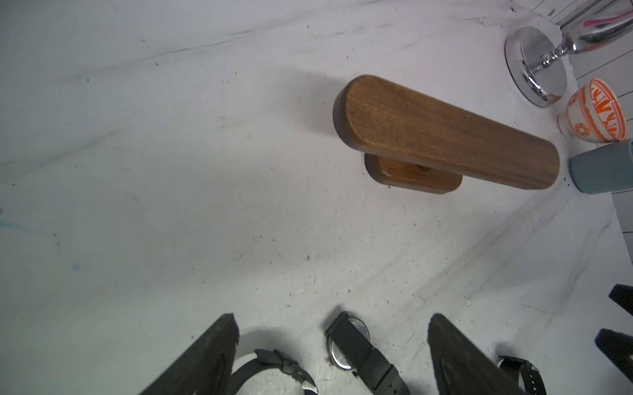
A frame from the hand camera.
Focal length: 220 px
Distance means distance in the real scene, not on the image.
How far is it from pixel 246,281 over to pixel 316,380? -> 97 mm
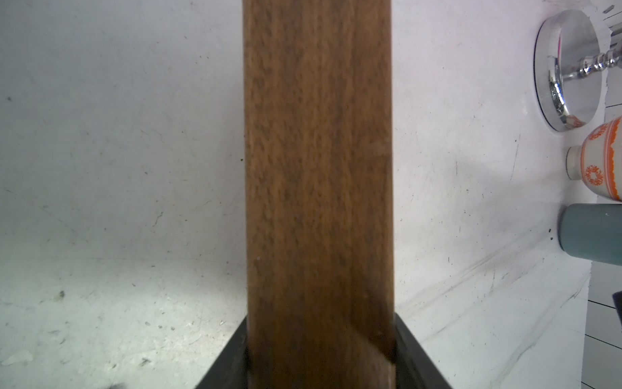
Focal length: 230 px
How far is it from pixel 381,174 over to pixel 315,91? -> 31 mm
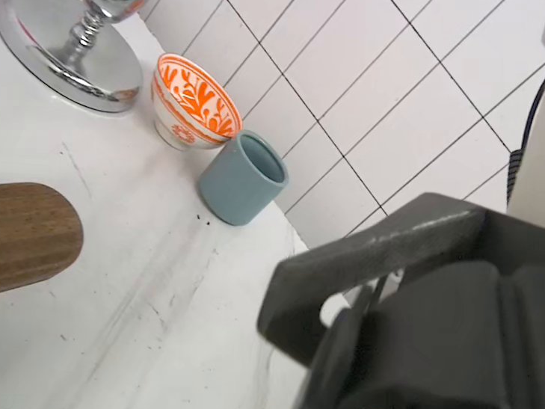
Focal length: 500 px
How far is it from pixel 476,38 over to pixel 238,211? -> 353 mm
